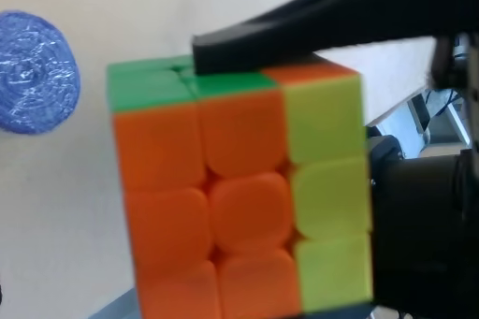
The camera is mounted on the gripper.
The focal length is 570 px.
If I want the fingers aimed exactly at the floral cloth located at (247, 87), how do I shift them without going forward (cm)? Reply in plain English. I can't tell, because I don't see any floral cloth.
